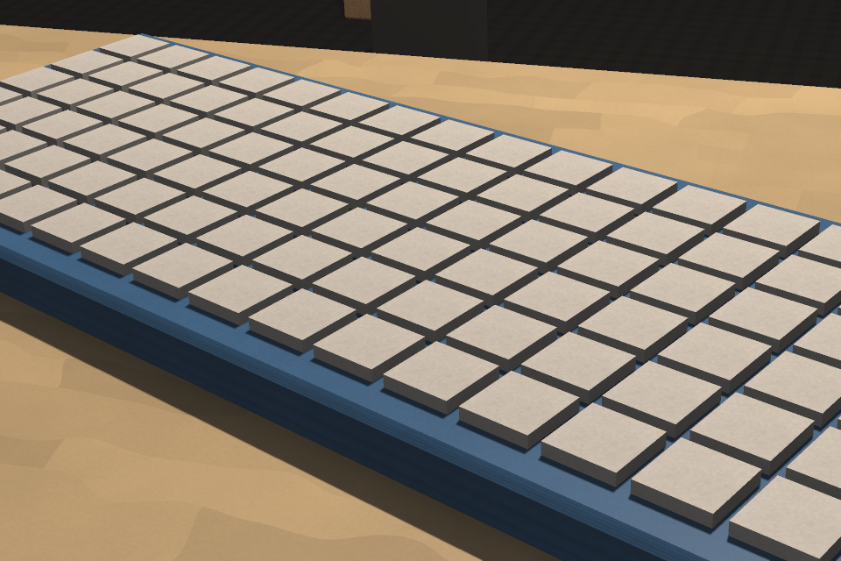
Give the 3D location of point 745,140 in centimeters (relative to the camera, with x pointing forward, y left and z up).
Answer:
(42.3, -9.4, 4.0)

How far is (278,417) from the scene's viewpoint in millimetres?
295

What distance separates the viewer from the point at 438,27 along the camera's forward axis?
185.1cm

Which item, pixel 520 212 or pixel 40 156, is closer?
pixel 520 212

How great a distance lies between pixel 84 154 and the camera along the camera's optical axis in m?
0.394

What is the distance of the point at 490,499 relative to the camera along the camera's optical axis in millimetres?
261

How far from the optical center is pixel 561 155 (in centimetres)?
37.5

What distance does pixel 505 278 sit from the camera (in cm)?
31.6

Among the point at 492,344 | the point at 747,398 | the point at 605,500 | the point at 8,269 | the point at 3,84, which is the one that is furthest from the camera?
the point at 3,84

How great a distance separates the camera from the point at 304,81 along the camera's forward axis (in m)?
0.433

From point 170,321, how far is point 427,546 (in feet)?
0.273

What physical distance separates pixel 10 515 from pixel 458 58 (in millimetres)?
1624

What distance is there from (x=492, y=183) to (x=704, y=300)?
7.8cm

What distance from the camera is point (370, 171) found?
0.371 m

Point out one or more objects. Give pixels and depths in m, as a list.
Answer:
- keyboard (441, 300): 0.309 m

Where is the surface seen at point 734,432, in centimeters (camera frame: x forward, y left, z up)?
(26.0, -5.6, -2.7)

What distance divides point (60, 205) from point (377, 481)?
0.415ft

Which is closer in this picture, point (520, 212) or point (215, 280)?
point (215, 280)
